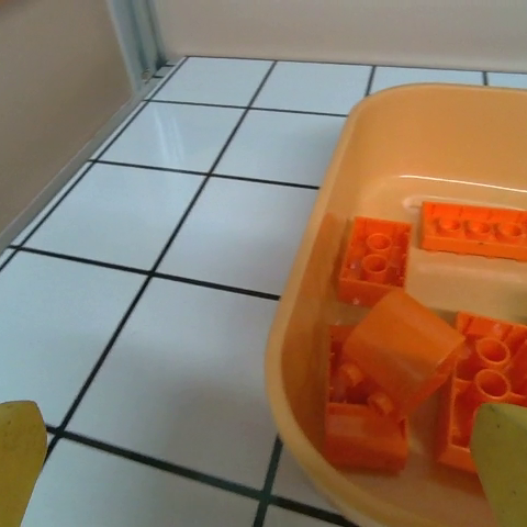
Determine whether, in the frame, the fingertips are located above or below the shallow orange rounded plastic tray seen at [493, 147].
In the frame, the fingertips are below the shallow orange rounded plastic tray seen at [493, 147].
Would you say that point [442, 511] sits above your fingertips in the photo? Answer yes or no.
No.
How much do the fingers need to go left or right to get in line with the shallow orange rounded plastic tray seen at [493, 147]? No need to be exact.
Approximately 15 cm to the right.
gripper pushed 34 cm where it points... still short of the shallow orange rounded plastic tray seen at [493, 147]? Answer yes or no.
no
